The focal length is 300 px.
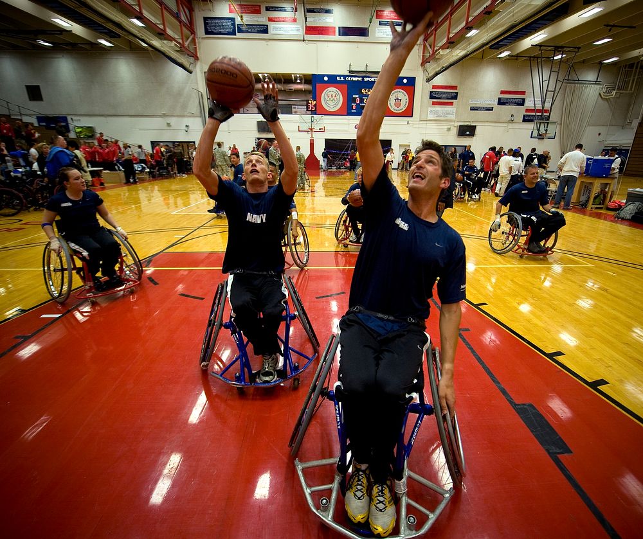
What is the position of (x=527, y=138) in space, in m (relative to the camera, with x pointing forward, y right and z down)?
(20.70, 14.03, -8.93)

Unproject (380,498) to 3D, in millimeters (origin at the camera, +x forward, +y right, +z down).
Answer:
(1480, 290, 1114)

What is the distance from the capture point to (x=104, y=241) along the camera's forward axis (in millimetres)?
3754

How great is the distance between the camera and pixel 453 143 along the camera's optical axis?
68.5ft

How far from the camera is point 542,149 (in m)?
21.4

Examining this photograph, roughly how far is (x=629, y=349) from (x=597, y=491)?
6.53ft

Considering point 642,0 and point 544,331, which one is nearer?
point 544,331

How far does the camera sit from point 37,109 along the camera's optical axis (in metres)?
19.5

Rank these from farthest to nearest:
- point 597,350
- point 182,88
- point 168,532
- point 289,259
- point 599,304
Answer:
point 182,88 > point 289,259 > point 599,304 > point 597,350 > point 168,532

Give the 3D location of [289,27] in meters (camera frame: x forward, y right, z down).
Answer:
(18.45, -1.97, -14.67)

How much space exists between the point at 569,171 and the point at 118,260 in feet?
39.8

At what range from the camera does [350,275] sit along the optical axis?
181 inches

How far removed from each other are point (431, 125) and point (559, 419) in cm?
2193

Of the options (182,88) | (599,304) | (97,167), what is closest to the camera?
(599,304)

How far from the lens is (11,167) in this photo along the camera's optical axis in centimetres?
896

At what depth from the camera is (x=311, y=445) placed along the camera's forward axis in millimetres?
1991

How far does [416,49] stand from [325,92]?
19.9ft

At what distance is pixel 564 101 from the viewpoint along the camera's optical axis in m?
20.2

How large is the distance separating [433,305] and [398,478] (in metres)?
2.61

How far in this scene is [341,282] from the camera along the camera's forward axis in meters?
4.38

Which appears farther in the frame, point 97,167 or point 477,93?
point 477,93

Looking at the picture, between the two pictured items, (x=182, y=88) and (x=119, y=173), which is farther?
(x=182, y=88)

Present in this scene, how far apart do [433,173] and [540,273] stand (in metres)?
4.38
